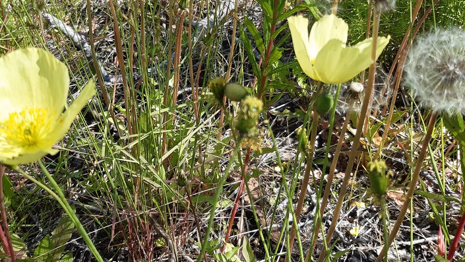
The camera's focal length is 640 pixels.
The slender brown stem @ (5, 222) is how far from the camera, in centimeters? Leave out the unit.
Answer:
35.5
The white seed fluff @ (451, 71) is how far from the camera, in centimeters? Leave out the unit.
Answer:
30.0
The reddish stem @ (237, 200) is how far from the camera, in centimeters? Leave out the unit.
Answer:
37.9
